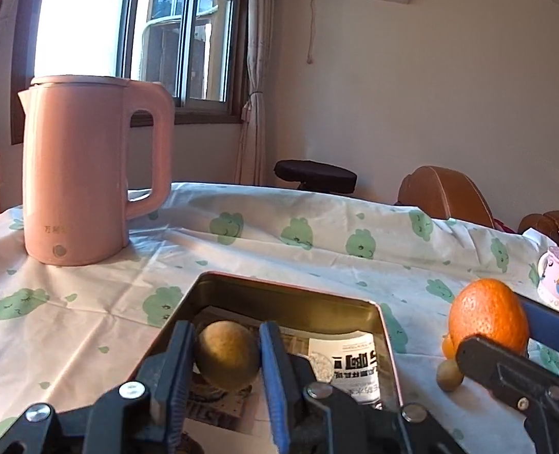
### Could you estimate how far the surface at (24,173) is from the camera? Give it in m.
0.261 m

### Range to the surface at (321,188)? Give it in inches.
84.0 in

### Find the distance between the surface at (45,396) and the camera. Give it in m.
0.138 m

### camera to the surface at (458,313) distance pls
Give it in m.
0.118 m

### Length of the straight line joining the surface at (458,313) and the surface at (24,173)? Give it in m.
0.399 m

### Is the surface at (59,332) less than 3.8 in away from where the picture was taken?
nope

